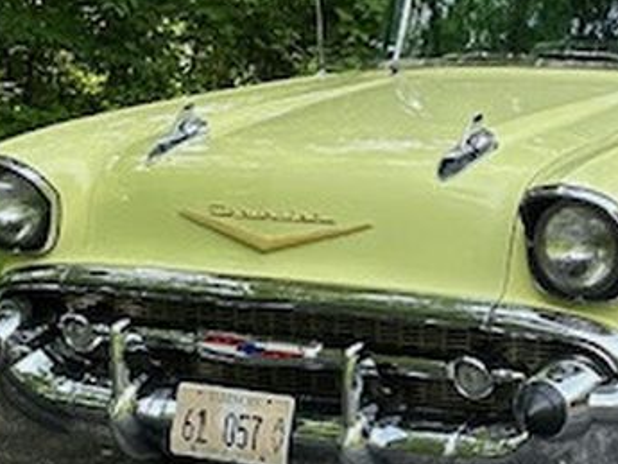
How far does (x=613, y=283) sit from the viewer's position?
10.7ft

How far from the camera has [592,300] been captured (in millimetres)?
3295

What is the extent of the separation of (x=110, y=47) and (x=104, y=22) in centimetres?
22

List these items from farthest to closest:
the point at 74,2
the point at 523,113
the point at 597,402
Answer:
the point at 74,2 > the point at 523,113 > the point at 597,402

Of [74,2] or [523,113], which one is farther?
[74,2]

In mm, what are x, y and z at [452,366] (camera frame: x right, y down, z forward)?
(317, 298, 3421)

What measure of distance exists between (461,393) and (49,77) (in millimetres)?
8833

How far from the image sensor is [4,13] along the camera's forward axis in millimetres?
11226

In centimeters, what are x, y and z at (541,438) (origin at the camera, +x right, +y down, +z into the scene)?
(50, 44, 328)

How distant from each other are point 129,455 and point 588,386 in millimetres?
1196

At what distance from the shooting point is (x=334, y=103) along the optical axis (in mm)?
4455

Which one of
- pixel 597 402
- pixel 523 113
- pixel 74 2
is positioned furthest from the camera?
pixel 74 2

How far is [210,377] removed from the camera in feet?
12.5

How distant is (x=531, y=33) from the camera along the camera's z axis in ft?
15.7

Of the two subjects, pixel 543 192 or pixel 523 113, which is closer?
pixel 543 192

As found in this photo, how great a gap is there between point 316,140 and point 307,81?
135cm

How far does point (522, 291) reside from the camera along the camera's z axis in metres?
3.37

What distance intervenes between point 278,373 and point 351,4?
699cm

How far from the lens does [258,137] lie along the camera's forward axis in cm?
400

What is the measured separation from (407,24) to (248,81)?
6.65 metres

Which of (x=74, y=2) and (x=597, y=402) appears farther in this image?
(x=74, y=2)

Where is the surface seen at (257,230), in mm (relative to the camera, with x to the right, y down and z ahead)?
(-121, -4, 3677)

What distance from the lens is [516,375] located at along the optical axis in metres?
3.39
